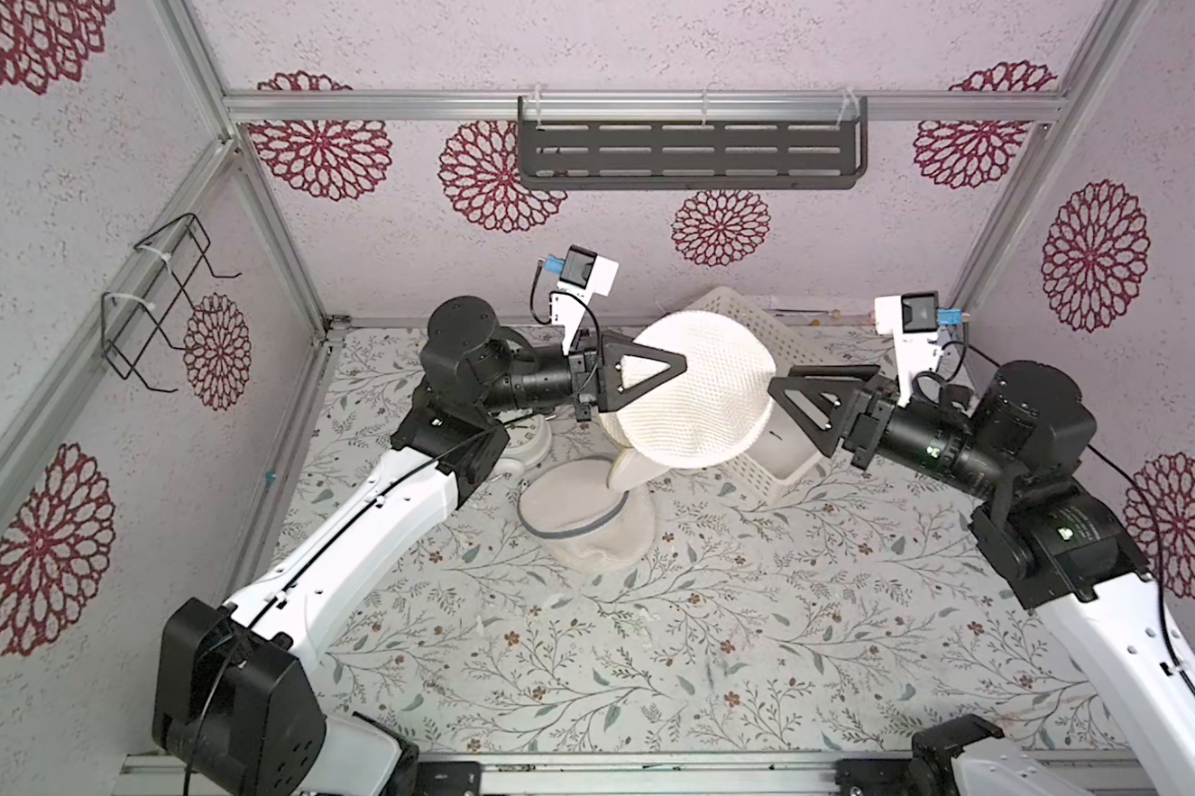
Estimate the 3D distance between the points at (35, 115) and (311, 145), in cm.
38.4
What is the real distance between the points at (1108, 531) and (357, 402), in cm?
100.9
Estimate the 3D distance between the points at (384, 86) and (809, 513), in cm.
86.5
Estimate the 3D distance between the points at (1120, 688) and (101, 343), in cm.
93.2
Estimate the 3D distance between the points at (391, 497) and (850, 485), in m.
0.739
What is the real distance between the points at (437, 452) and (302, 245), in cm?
75.5
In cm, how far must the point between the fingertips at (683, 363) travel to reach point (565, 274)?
13.5
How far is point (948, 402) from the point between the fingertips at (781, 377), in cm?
14.1
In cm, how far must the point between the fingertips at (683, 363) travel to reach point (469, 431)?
20.1
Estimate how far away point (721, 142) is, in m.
0.954
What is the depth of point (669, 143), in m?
0.960
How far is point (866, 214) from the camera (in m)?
1.128
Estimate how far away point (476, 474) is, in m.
0.572
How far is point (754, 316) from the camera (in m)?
1.158
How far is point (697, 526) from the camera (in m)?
0.976
